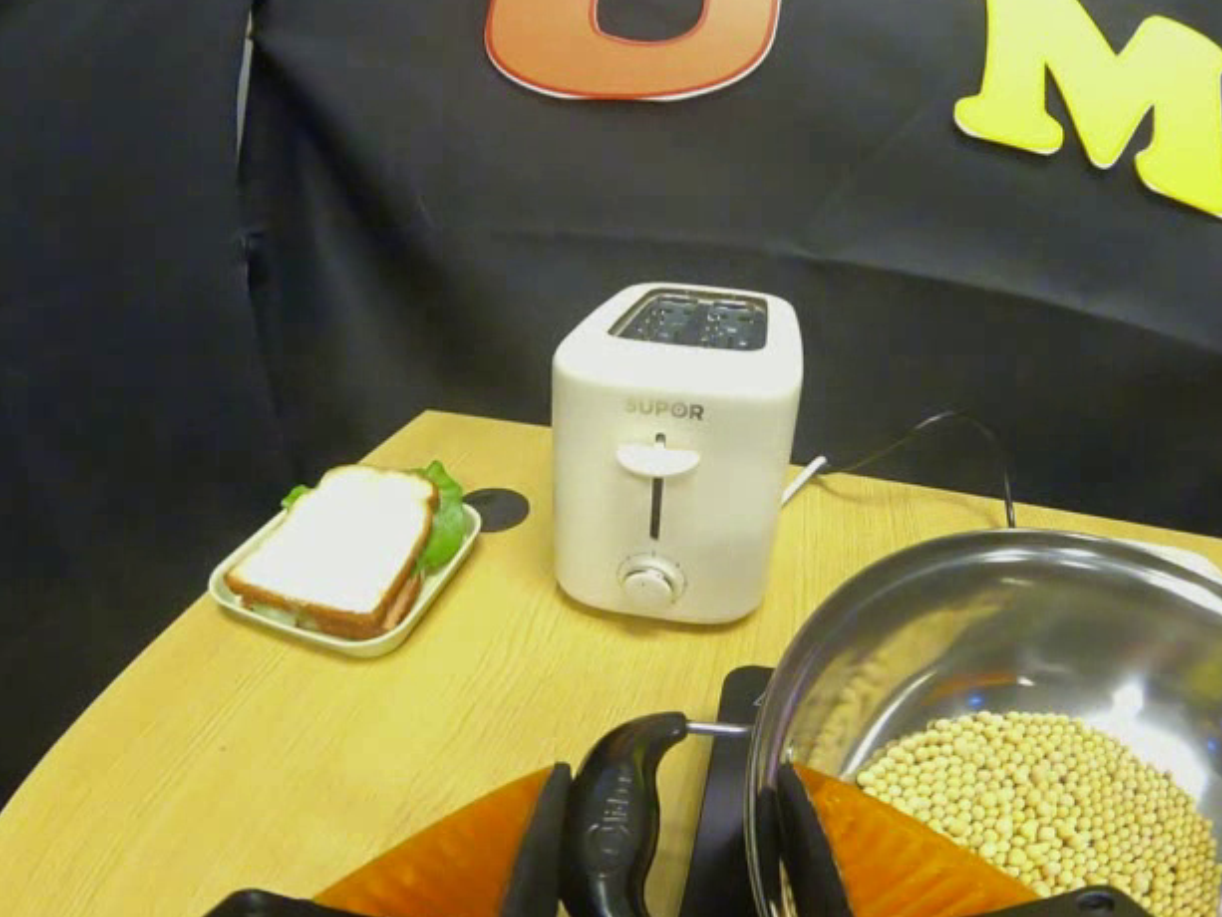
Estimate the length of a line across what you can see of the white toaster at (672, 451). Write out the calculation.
Actual size: about 10.7 cm
Edge pixels: (552, 437), (787, 465)
Size in pixels = sqrt((787 - 552)^2 + (465 - 437)^2) = 237 px
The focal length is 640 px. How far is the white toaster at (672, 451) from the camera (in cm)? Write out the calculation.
Distance from the camera = focal length * actual size / size in pixels = 640 * 10.7 / 237 = 28.9 cm
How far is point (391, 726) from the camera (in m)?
0.25
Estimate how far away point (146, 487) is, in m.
0.46
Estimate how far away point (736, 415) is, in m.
0.26
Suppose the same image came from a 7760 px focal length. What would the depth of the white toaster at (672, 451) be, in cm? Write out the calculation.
Distance from the camera = focal length * actual size / size in pixels = 7760 * 10.7 / 237 = 350.3 cm
